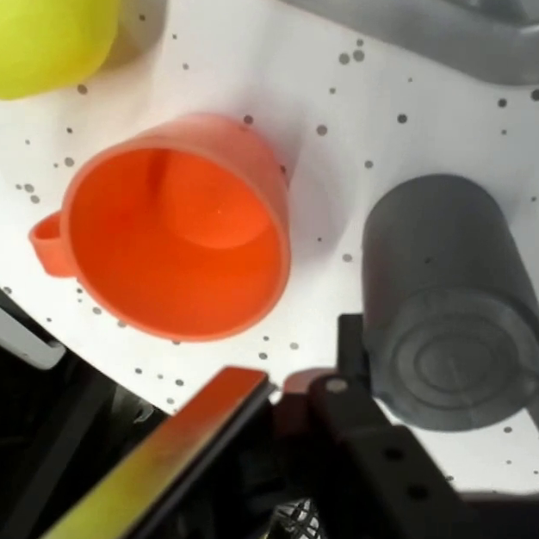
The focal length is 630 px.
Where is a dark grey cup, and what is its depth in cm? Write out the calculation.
Pixel: (446, 238)
Edges: (364, 322), (530, 283)
Span in the image = sqrt((530 - 364)^2 + (322 - 283)^2) = 171 px
Physical span ≈ 3.9 cm
Depth = focal length * physical span / span in the image = 630 * 3.9 / 171 = 14.4 cm
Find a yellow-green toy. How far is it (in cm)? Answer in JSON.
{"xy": [15, 27], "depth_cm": 13.9}
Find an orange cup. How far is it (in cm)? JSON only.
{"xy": [177, 238], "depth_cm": 19.5}
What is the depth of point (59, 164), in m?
0.192
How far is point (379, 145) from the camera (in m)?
0.179
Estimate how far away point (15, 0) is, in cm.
13.6
